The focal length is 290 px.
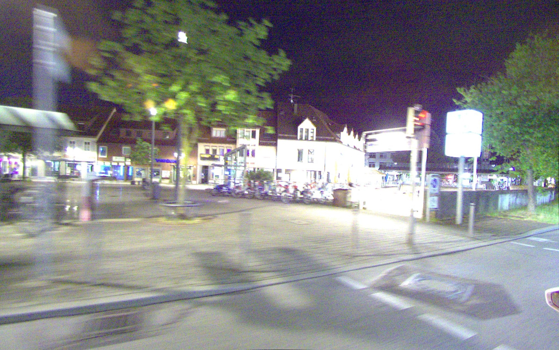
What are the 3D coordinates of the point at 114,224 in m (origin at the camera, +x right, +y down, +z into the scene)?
(-4.18, 1.13, 7.17)

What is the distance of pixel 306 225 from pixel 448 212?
22.1 feet

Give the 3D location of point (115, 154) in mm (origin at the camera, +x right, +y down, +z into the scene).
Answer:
(-25395, -3366, 43837)

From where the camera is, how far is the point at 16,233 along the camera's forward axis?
5.85 meters

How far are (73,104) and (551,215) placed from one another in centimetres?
5912

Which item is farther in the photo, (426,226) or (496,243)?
(426,226)

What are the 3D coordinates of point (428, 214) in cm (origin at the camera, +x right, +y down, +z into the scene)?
(555, 134, 1084)

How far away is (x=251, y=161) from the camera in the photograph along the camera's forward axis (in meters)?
44.8

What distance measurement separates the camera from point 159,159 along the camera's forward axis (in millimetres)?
44303

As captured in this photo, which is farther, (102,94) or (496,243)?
(102,94)

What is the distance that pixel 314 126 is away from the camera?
4487cm

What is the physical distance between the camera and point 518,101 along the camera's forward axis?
11657mm

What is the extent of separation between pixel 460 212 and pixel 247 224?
9.27 m

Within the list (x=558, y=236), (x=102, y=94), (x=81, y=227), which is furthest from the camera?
(x=558, y=236)

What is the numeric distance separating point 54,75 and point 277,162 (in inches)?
1610

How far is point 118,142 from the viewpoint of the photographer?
4389 cm

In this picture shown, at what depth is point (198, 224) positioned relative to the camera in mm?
7769

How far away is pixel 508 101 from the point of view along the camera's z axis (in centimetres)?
1279

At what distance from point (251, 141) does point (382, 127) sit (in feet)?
111

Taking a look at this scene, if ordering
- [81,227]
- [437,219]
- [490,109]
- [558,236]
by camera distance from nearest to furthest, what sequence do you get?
[81,227]
[558,236]
[437,219]
[490,109]

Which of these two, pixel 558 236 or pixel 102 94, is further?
pixel 558 236

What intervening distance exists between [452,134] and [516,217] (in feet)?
15.2

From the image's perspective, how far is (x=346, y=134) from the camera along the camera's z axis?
5114 cm
